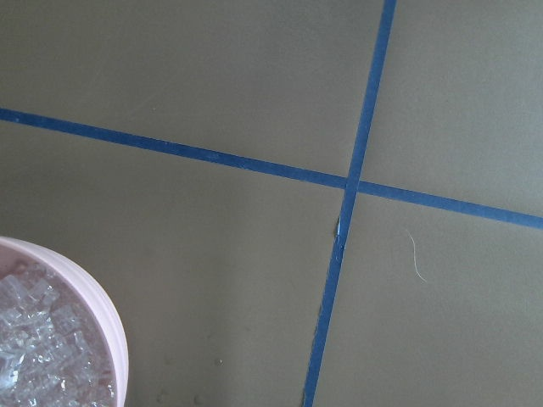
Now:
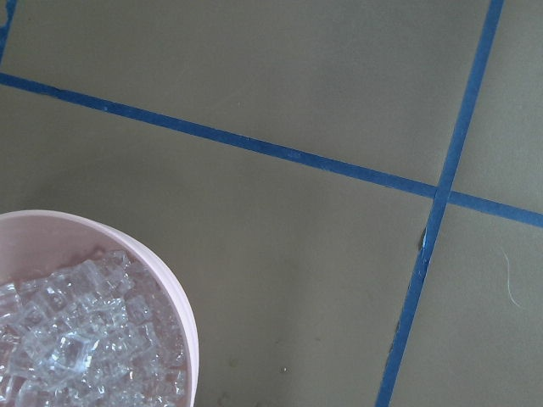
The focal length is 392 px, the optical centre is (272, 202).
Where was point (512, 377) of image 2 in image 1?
[424, 345]
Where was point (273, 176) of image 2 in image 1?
[194, 178]
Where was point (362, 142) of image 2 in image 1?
[276, 139]
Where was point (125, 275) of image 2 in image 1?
[49, 287]
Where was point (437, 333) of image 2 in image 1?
[356, 312]
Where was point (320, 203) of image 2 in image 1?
[241, 200]
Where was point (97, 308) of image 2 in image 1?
[21, 322]
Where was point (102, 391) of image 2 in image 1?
[34, 403]
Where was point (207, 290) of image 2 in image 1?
[137, 293]
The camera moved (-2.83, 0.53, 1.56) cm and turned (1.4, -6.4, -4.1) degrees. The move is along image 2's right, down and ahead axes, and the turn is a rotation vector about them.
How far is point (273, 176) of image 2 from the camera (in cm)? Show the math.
Match in image 1: (194, 178)
Lens distortion: small
With the camera's turn undone = (194, 178) rotated by (-1.4, 6.4, 4.1) degrees = (240, 184)
Parallax in x = 240 - 273 = -33 px
Pixels from centre = 240 - 272 = -32 px
Depth = (focal length * move right - pixels from centre * move ahead) / parallax = (392 * (-2.83) - (-32) * 1.56) / (-33) = (-1109.36 - (-49.92)) / (-33) = -1059.44 / (-33) = 32.1 cm
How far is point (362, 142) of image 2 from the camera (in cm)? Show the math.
Match in image 1: (276, 139)
Lens distortion: small
With the camera's turn undone = (276, 139) rotated by (-1.4, 6.4, 4.1) degrees = (324, 150)
Parallax in x = 324 - 362 = -38 px
Pixels from centre = 324 - 272 = 52 px
Depth = (focal length * move right - pixels from centre * move ahead) / parallax = (392 * (-2.83) - 52 * 1.56) / (-38) = (-1109.36 - 81.12) / (-38) = -1190.48 / (-38) = 31.3 cm
